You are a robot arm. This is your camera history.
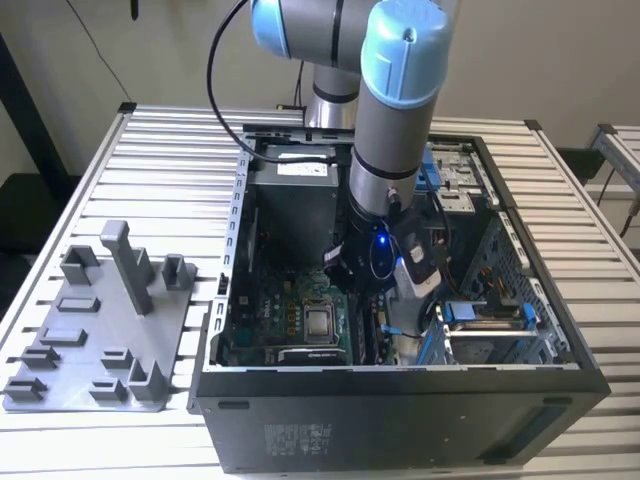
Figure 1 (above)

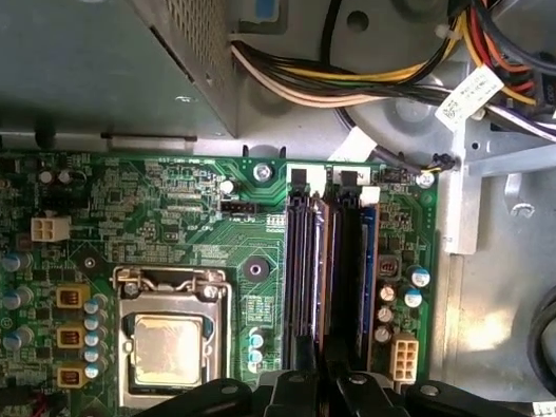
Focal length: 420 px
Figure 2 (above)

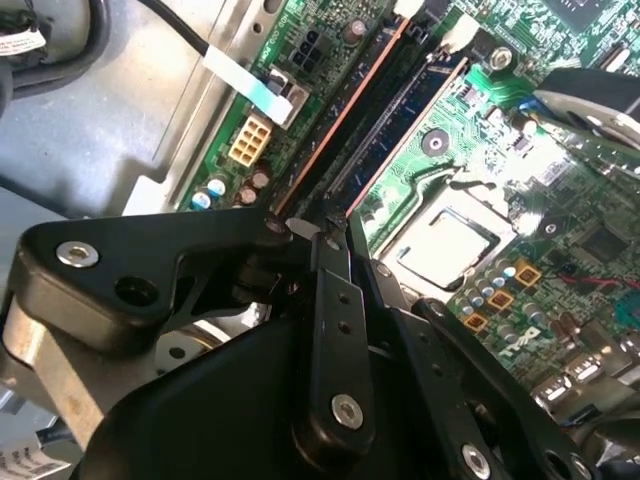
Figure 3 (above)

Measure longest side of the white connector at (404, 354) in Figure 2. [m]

Roughly 0.022 metres

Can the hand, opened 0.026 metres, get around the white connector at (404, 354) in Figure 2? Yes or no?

Yes

